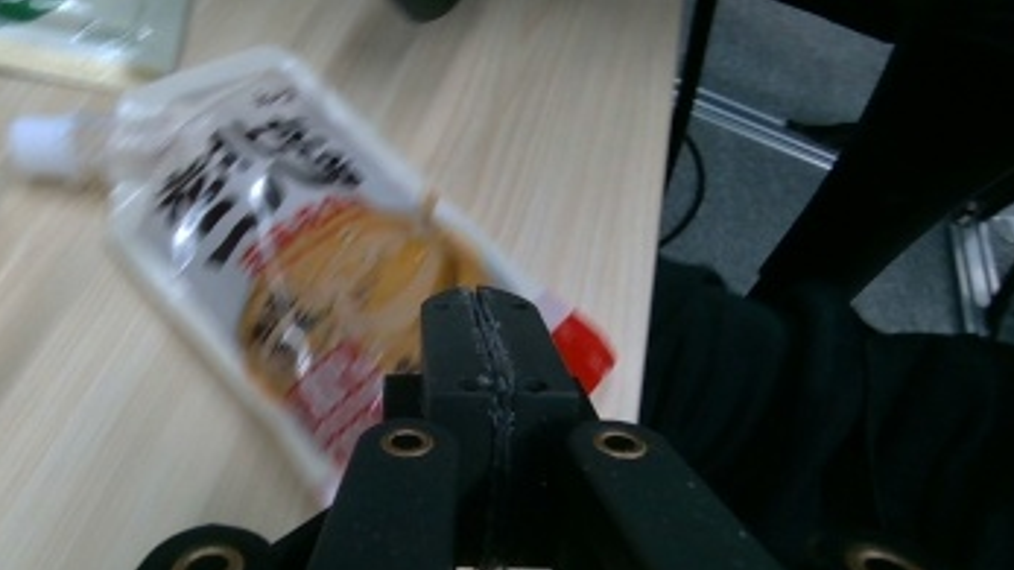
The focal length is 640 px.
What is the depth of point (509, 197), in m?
0.221
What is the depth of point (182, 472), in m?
0.159
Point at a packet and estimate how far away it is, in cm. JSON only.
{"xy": [287, 238], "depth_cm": 17.2}
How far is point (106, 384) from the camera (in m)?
0.166
